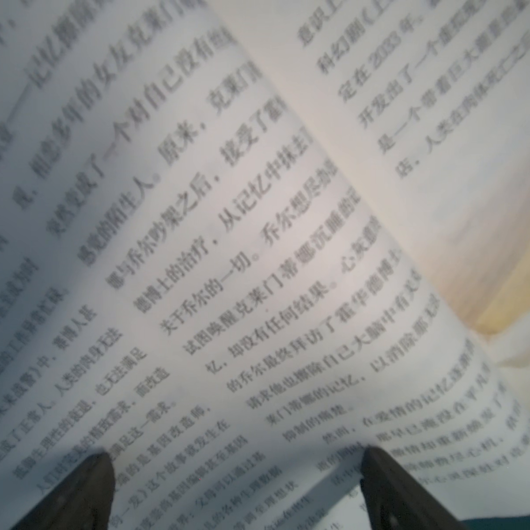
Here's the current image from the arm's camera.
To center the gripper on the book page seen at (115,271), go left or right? Left.
